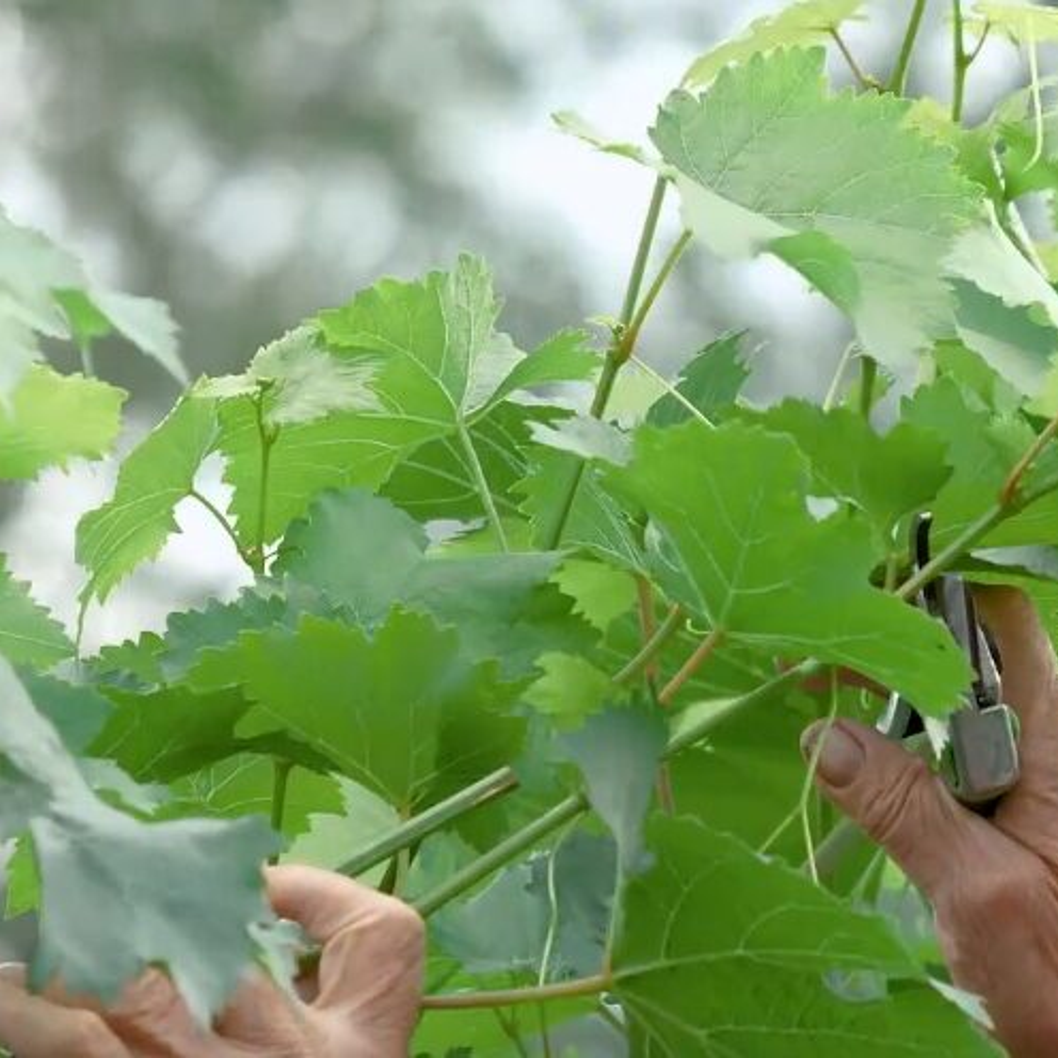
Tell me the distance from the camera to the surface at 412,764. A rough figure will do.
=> 117 cm
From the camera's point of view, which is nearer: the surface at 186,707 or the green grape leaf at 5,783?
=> the green grape leaf at 5,783
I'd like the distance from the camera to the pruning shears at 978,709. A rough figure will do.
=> 127 cm
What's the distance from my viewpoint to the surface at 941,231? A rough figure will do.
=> 116 cm
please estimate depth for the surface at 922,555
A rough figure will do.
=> 124 cm
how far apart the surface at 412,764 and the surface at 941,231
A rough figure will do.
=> 23 cm
